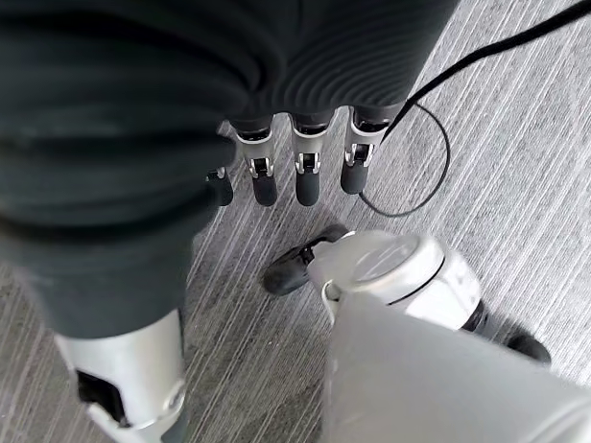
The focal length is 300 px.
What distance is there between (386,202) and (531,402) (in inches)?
18.53

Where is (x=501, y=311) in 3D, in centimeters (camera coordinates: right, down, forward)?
(38.5, 16.9, 56.9)

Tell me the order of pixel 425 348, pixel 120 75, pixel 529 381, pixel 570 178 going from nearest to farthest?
pixel 120 75
pixel 529 381
pixel 425 348
pixel 570 178

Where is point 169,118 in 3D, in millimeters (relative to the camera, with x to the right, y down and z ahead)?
(-22, -18, 52)

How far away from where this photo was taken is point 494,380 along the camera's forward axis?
0.430 ft

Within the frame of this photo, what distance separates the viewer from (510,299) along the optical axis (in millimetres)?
568

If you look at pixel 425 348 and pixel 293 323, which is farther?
pixel 293 323

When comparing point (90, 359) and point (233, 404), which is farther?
point (233, 404)

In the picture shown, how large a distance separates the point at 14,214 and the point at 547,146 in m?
0.726

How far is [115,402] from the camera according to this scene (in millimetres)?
63

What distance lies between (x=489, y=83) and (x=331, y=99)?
61.2cm

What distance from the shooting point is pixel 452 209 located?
0.567 m

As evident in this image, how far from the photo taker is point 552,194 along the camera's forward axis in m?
0.561

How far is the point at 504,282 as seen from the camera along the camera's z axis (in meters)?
0.568

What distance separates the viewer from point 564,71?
0.557m

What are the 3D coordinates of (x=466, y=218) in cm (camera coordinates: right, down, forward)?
(31.6, -0.5, 56.7)

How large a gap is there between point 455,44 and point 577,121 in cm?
25.7

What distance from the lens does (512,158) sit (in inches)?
22.15

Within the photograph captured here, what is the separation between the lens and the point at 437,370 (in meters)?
0.148

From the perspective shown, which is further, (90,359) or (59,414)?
(59,414)

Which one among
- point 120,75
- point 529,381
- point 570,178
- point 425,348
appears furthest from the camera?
point 570,178

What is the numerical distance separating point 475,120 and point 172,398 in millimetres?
647

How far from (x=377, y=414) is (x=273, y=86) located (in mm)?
154
